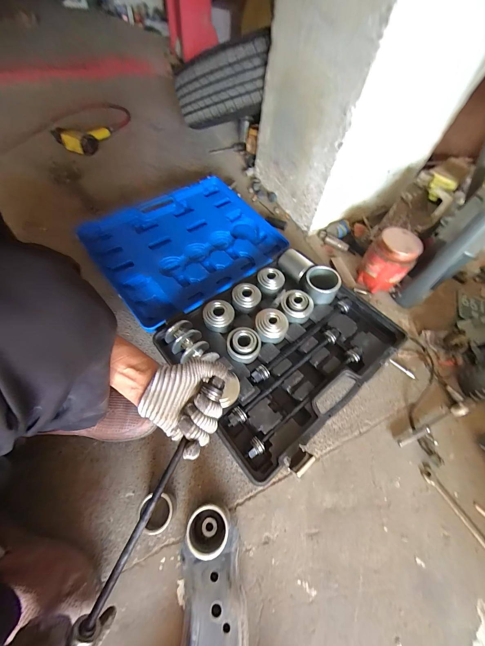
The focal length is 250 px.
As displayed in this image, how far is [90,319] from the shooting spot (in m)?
0.205

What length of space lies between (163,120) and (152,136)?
0.100 metres

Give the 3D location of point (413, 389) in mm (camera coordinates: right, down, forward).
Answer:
(416, 161, 618)

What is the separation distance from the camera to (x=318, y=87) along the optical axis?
0.617 m

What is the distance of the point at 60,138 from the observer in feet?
3.171

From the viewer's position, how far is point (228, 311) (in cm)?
62.2

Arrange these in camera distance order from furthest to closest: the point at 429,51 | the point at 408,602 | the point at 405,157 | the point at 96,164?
the point at 96,164
the point at 405,157
the point at 429,51
the point at 408,602

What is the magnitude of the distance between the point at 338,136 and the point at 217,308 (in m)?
0.523

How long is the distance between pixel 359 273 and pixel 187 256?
0.513 meters

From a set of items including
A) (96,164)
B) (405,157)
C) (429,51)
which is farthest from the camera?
(96,164)

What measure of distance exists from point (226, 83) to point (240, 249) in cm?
51.9

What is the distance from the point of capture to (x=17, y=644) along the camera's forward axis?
0.309m

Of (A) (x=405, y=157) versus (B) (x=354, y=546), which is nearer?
(B) (x=354, y=546)

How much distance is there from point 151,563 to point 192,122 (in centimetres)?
127.6

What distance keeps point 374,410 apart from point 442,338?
0.964 ft

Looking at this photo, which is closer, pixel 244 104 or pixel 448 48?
pixel 448 48

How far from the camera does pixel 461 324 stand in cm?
69.8

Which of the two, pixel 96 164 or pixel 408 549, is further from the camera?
pixel 96 164

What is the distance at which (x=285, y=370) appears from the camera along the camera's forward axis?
0.587 m

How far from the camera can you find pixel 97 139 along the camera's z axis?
1010 millimetres

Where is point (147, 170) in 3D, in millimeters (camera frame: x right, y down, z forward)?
(-365, -588, 982)

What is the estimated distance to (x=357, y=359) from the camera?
59.8 centimetres

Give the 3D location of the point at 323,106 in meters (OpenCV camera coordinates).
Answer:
(0.203, -0.541, 0.634)
